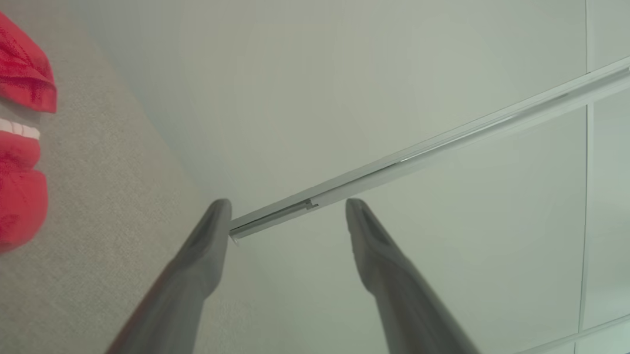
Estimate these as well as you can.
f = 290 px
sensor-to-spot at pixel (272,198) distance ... 781 mm
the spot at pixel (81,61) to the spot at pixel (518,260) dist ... 1225 mm
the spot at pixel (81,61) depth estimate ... 292 mm
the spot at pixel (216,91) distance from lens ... 644 mm
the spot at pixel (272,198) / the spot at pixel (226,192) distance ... 124 mm
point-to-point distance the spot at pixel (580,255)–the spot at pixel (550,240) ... 168 mm
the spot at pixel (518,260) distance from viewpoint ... 974 mm
